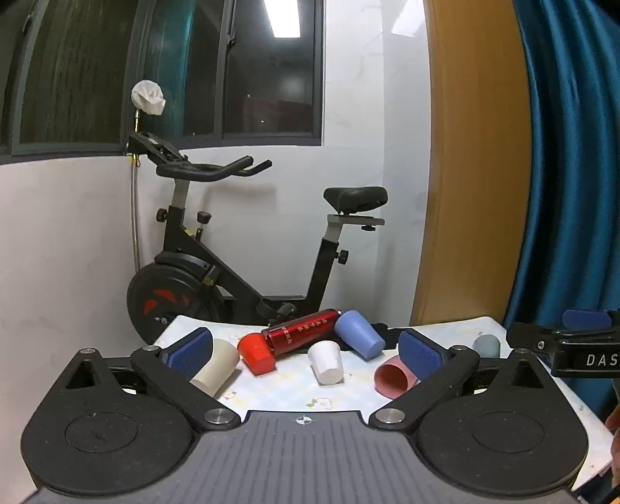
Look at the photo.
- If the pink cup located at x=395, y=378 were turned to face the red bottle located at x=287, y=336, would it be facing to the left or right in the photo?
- left
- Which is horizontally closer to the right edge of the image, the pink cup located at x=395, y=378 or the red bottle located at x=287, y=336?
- the pink cup
